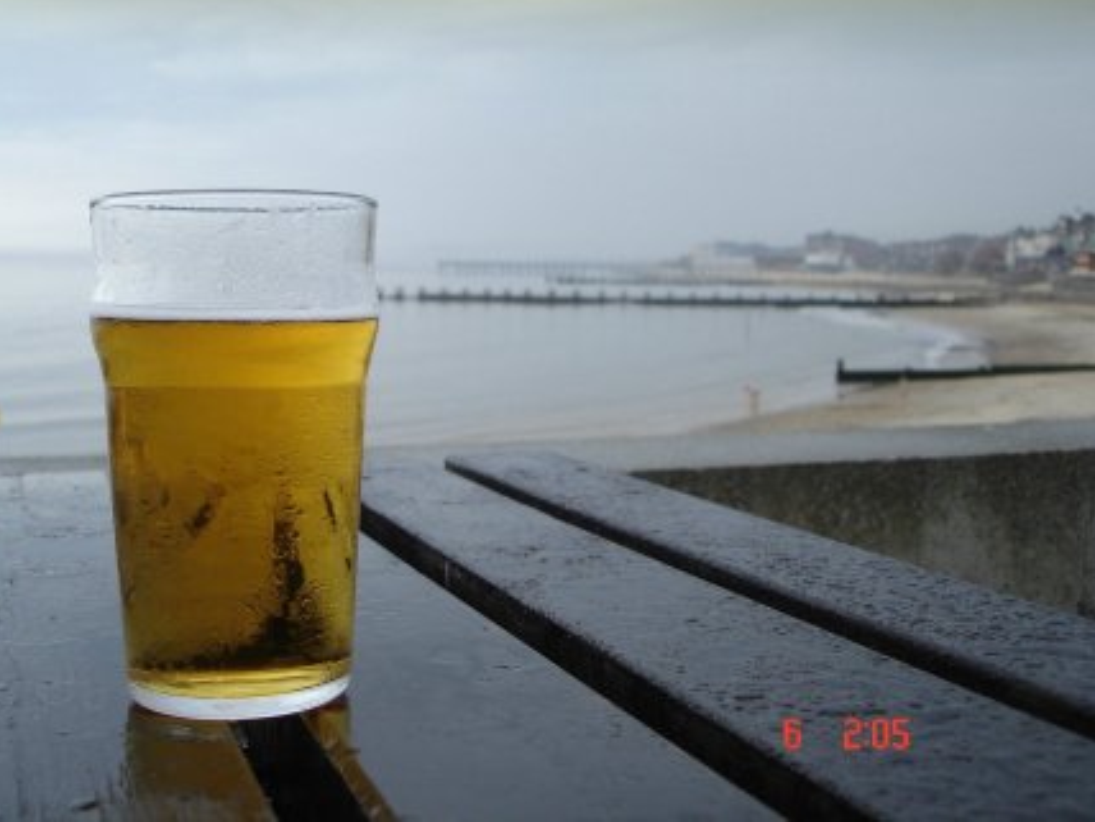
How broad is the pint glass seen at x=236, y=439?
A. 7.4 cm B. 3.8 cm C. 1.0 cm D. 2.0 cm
A
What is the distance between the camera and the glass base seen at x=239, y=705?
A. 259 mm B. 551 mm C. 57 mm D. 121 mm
B
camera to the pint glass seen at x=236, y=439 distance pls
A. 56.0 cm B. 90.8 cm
A
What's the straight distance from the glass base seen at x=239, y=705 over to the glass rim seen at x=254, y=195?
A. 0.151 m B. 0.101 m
A
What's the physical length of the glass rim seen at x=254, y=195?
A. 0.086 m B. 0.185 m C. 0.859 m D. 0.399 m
A
